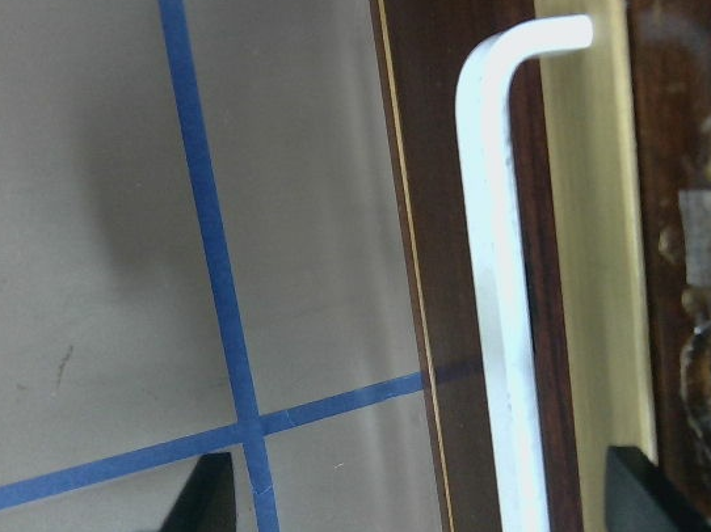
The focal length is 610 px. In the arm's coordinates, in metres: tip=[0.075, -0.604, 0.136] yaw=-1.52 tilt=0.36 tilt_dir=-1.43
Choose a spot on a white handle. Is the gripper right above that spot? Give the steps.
White handle: pixel (483, 117)
Spot straight below the gripper: (295, 346)
Gap right in the picture: about 0.008 m
Gap up in the picture: about 0.088 m
Picture right, in the arm's axes = (cos(yaw), sin(yaw)) = (cos(-1.52), sin(-1.52)) = (0.051, -0.999)
Picture up, in the arm's axes = (-sin(yaw), cos(yaw)) = (0.999, 0.051)
Move = gap right * picture right + gap up * picture up = 0.008 * (0.051, -0.999) + 0.088 * (0.999, 0.051) = (0.088, -0.004) m
Goal = tip + move = (0.075, -0.604) + (0.088, -0.004) = (0.163, -0.608) m
Length of the move = sqrt(0.088^2 + (-0.004)^2) = 0.088 m
Lined up (within 0.02 m)? 0.088 >= 0.02, so no
